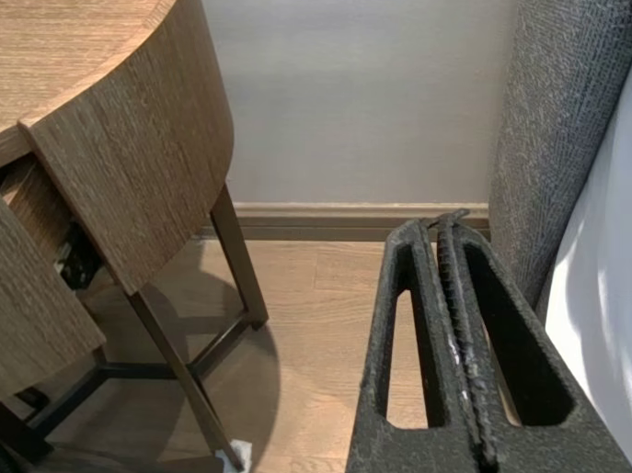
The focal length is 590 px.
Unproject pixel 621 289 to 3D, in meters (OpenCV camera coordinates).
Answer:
(0.195, 0.034, 0.367)

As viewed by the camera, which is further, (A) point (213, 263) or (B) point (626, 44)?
(A) point (213, 263)

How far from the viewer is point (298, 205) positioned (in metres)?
1.041

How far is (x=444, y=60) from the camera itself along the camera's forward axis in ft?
2.457

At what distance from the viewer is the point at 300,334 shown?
96.8 centimetres

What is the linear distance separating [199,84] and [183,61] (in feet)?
0.082

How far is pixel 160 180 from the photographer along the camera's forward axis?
0.405m

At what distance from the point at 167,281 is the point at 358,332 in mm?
337

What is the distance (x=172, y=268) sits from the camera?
3.408 feet

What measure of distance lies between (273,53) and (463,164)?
327mm

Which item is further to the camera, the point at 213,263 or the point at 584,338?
the point at 213,263

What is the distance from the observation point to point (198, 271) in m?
1.031

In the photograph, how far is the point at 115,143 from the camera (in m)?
0.359

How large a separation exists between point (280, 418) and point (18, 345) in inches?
22.10

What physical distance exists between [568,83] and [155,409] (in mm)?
765

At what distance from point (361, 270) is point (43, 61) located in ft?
2.413

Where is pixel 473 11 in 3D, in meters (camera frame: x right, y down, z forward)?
(0.186, -0.265, 0.687)

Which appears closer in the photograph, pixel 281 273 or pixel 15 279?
pixel 15 279

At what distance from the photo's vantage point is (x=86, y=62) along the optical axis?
35.5 cm

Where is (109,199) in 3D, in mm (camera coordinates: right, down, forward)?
(-128, -23, 376)

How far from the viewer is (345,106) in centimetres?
84.1
